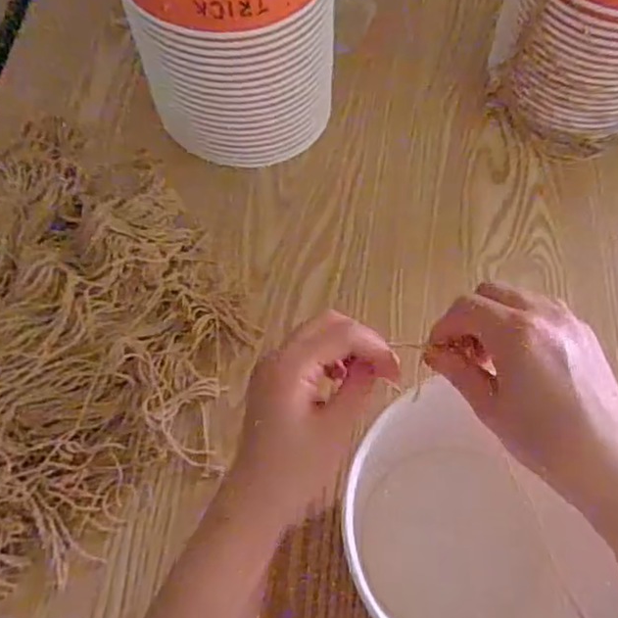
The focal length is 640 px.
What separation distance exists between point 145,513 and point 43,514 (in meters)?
0.07

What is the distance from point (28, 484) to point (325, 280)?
269mm

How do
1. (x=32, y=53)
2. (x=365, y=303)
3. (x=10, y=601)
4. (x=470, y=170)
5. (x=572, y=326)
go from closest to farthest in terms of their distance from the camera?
(x=572, y=326), (x=10, y=601), (x=365, y=303), (x=470, y=170), (x=32, y=53)

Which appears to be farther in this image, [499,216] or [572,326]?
[499,216]

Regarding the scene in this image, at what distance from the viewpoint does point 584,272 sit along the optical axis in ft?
1.80

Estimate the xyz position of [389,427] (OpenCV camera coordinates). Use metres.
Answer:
(0.060, 0.087, 0.466)

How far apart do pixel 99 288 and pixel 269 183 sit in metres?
0.19

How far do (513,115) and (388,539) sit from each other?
41.7 cm

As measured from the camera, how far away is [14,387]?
459 millimetres

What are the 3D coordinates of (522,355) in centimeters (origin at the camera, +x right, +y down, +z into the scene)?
(9.8, 2.1, 28.7)

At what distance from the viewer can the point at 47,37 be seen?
666 mm

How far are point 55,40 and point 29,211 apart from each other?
9.20 inches

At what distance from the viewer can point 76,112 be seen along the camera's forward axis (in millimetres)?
630

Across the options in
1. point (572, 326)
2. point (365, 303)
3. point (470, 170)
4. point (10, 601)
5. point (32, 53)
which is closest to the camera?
point (572, 326)

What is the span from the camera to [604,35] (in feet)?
1.67

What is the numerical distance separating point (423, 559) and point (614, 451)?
0.715 feet

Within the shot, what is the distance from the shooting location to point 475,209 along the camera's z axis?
1.891 ft

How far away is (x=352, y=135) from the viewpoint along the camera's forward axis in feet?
2.01

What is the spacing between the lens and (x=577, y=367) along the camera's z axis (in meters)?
0.28

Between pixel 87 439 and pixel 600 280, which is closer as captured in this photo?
pixel 87 439

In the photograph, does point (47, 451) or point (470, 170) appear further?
point (470, 170)

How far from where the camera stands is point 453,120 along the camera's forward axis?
24.32 inches

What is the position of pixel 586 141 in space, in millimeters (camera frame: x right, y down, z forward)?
(264, -158, 595)
